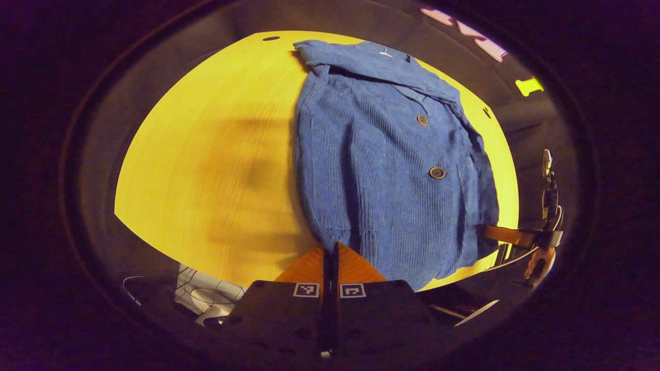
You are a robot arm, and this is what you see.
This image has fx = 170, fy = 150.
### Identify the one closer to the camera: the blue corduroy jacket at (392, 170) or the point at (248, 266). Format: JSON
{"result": "point at (248, 266)"}

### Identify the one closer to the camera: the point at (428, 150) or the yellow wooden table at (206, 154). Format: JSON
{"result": "yellow wooden table at (206, 154)"}

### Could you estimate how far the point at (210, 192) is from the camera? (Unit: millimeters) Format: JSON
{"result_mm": 149}

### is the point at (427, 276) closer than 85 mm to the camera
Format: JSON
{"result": false}

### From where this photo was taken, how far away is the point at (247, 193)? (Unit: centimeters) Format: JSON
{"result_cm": 15.7}

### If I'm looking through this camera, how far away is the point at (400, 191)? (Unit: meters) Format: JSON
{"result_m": 0.181}

